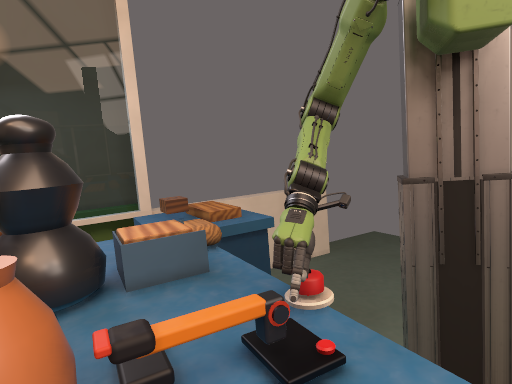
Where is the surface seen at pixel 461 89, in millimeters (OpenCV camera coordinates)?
(506, -252, 818)

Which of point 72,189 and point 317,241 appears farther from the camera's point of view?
point 317,241

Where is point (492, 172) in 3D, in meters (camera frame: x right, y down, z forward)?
(0.585, -0.048, 0.822)

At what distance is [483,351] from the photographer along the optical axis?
0.873m

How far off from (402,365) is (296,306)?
234mm

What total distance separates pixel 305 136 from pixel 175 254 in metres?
0.455

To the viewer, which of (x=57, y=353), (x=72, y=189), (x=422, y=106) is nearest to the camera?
(x=57, y=353)

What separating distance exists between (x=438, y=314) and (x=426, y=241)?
7.97 inches

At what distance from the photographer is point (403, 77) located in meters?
0.868

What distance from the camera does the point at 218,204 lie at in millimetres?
2148

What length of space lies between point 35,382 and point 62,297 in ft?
1.508

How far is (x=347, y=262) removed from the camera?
10.241ft

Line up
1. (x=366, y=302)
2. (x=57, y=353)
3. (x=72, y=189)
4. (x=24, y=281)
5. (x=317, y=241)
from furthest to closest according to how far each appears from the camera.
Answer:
(x=317, y=241) → (x=366, y=302) → (x=72, y=189) → (x=24, y=281) → (x=57, y=353)

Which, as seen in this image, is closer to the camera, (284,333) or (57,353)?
(57,353)

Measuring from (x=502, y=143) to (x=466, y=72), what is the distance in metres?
0.194

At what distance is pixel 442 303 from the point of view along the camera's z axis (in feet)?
2.913

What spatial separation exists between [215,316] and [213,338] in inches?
7.24

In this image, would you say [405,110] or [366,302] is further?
[366,302]

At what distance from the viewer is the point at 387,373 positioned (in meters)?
0.457

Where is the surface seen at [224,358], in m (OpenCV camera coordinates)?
(-0.049, 0.261, 0.521)

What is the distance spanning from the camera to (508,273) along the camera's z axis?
2.754ft

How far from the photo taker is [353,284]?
2607 millimetres

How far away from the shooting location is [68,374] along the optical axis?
363mm
